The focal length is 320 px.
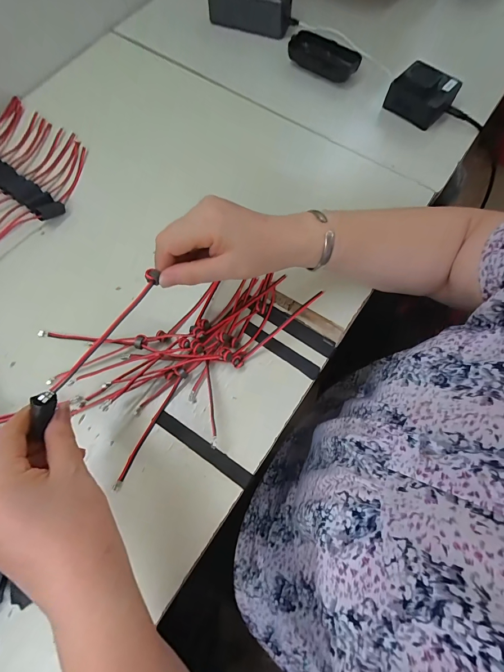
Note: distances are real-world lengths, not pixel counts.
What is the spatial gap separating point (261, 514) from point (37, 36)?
89.5 cm

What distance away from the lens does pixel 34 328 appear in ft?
1.19

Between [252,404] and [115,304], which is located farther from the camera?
[115,304]

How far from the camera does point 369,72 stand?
453 millimetres

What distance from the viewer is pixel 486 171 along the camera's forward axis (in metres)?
1.23

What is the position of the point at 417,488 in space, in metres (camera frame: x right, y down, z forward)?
(0.111, 0.102, 0.211)

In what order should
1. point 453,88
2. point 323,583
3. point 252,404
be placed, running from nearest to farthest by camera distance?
point 323,583, point 252,404, point 453,88

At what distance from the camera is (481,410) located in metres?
0.21

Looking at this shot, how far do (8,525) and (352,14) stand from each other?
0.87m

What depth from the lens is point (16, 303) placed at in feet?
1.23

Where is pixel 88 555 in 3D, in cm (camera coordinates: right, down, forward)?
(-9.9, 13.2, 19.0)

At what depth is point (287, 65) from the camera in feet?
1.59

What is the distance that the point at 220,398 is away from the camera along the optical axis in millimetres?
335

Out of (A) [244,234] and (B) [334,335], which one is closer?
(A) [244,234]

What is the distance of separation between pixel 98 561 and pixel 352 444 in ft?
0.66

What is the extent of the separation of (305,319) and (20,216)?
38.1cm

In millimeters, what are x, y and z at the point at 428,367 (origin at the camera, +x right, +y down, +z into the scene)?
(152, 27, 271)

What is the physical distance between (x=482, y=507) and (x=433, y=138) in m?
0.48

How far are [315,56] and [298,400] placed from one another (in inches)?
20.06

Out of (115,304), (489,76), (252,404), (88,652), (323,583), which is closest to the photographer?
(88,652)

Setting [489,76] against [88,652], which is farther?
[489,76]

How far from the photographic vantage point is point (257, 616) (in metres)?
0.41

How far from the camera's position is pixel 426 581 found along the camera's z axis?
0.17 m
